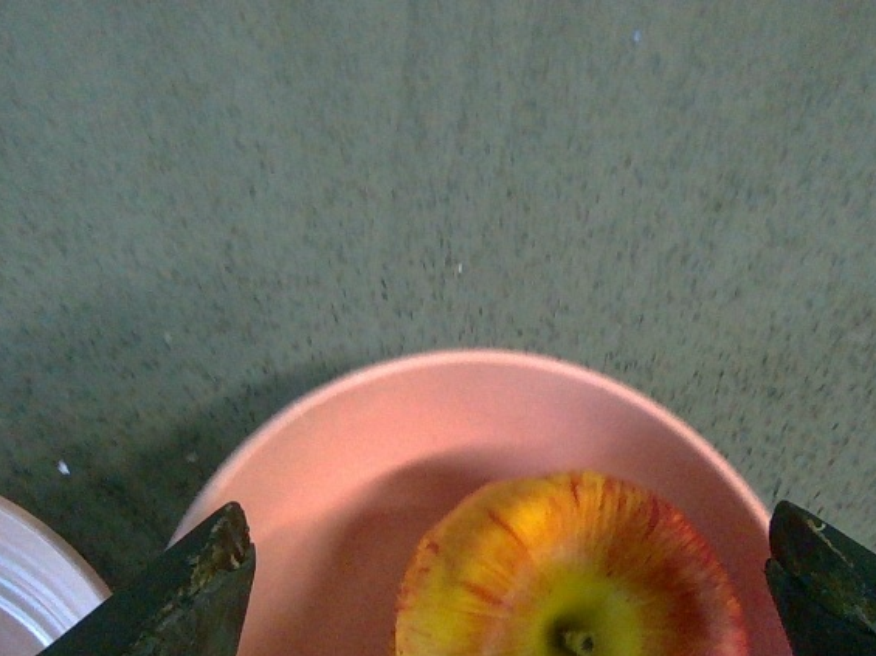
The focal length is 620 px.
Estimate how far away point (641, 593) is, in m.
0.114
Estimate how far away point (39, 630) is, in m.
0.144
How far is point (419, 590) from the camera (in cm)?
11.6
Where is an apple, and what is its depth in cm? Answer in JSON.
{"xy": [571, 613], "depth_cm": 11.1}
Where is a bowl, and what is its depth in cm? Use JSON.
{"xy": [337, 483], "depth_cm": 14.8}
